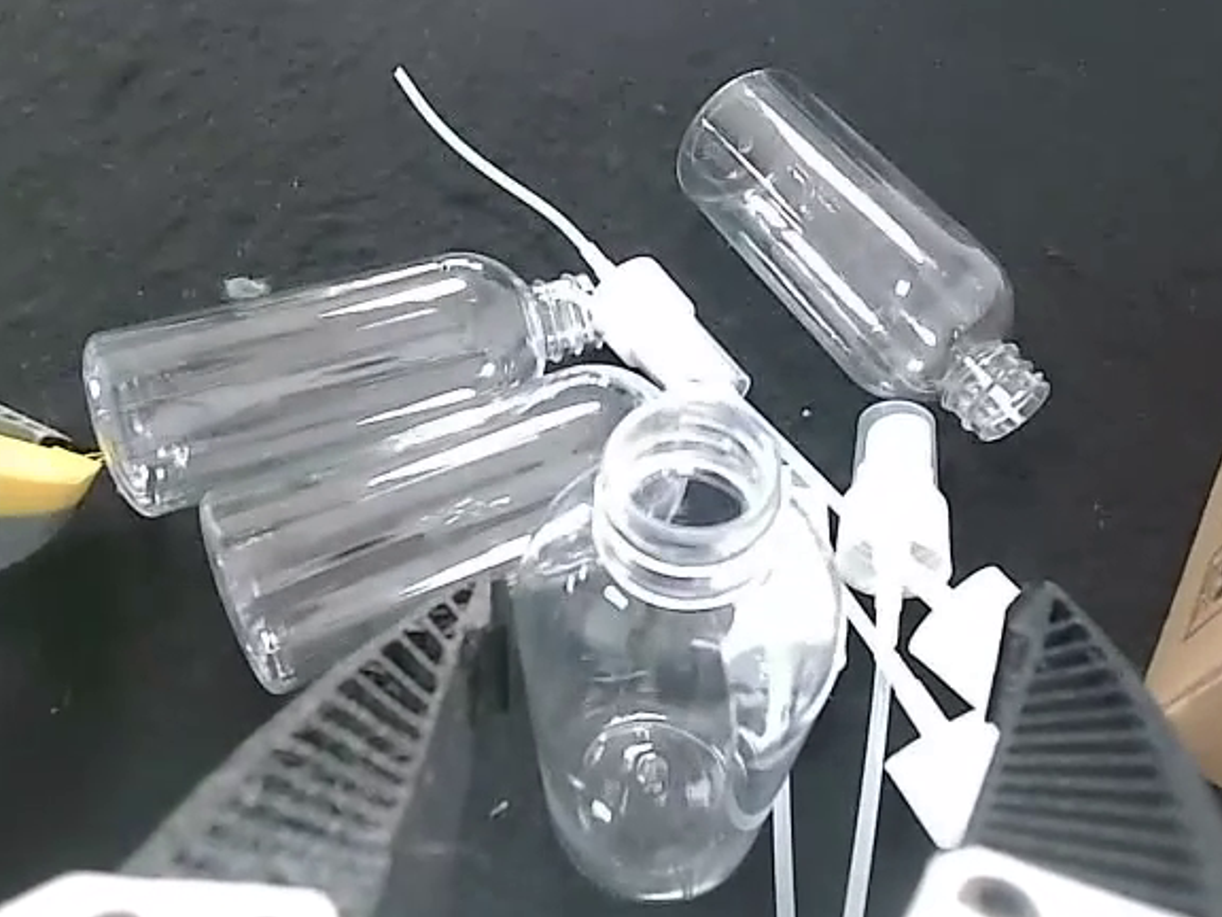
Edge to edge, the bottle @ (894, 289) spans 3.9 cm.
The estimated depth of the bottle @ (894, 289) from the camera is 22.1 cm.
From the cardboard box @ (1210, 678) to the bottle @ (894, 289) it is 10.1 cm.
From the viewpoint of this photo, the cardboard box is 16.1 cm away.
